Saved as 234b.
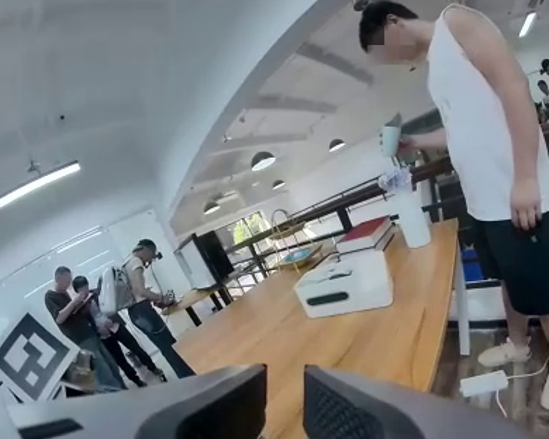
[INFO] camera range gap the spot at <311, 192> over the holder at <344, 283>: 664 cm
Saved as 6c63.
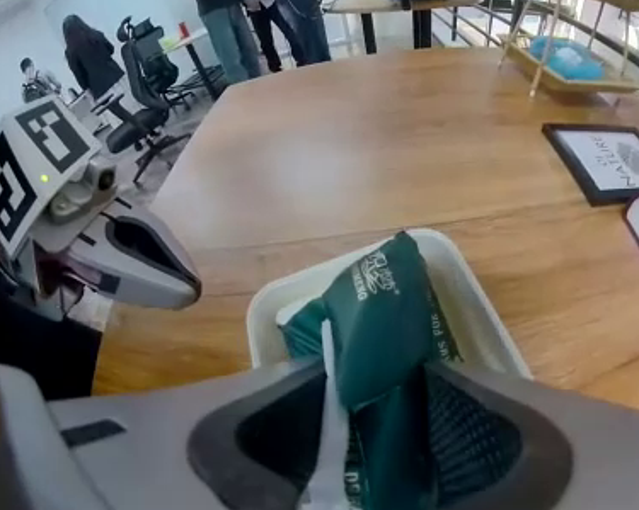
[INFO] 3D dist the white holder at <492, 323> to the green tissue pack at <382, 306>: 6 cm
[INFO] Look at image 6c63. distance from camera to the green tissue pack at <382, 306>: 10 cm
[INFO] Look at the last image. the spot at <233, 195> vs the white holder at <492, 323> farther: the spot at <233, 195>
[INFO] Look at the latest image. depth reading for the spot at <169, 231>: 24 cm
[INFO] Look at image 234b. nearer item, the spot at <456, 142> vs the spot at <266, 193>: the spot at <456, 142>
